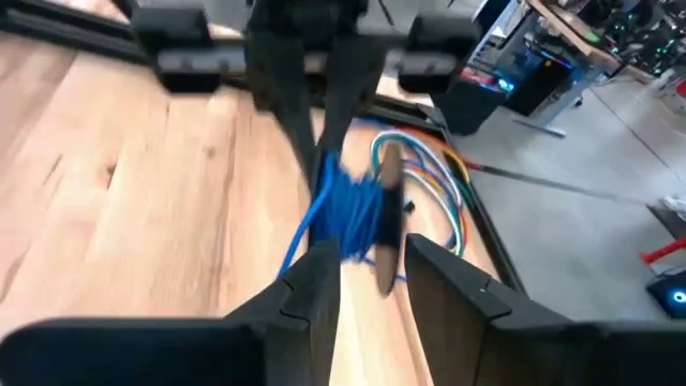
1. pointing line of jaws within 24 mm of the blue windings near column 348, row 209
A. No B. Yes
B
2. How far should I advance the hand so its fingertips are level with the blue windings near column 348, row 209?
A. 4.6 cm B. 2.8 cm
A
